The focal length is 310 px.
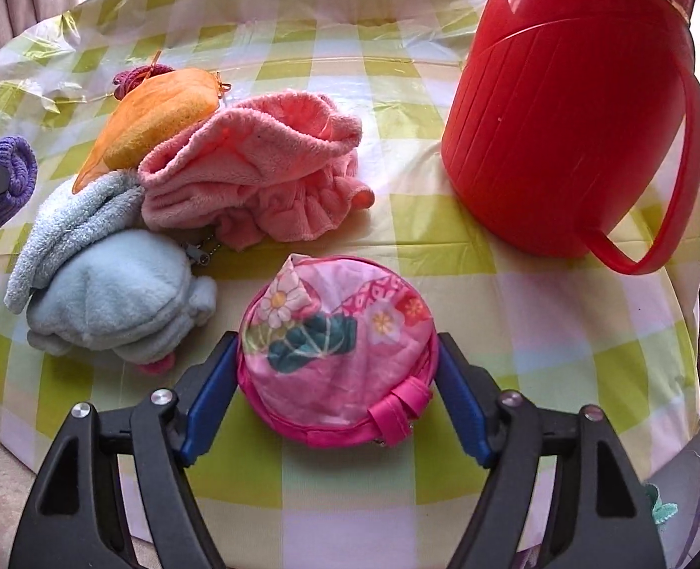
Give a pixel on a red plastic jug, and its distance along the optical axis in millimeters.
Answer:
(579,109), 83 millimeters

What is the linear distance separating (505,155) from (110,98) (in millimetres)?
439

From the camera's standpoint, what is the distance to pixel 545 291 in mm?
153

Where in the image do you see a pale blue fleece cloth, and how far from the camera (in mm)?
(102,290), 100 mm

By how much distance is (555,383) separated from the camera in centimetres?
13.0

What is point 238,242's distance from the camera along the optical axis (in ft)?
0.507

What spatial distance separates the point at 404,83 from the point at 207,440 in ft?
1.006

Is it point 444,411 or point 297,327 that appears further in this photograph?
point 444,411

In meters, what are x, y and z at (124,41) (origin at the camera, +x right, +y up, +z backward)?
(-0.345, 0.362, -0.261)

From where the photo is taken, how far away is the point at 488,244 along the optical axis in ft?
0.542

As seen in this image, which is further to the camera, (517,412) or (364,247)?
(364,247)

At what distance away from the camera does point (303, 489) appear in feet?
0.361

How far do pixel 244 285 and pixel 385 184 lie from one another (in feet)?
0.338

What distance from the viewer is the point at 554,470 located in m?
0.109

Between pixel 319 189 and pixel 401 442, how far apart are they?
0.424ft

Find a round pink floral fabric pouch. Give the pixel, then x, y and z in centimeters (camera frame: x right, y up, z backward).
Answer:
[337,344], at (-0.4, -2.0, -10.1)

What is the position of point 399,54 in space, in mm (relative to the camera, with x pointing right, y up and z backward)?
(61, 262, -280)

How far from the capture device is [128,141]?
120 mm

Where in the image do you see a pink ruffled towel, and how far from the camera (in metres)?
(263, 173), 0.121 metres

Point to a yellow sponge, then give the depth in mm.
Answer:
(157, 118), 118 mm

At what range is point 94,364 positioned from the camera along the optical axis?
0.409ft
